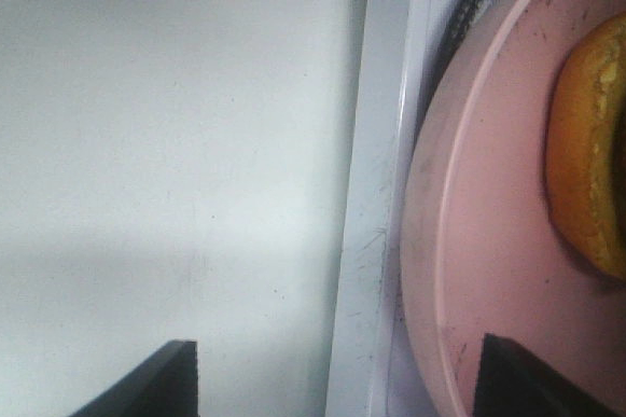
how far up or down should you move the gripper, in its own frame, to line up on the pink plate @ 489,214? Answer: Up 6 millimeters.
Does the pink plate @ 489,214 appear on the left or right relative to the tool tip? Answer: Right.
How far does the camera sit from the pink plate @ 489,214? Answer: 207 millimeters.
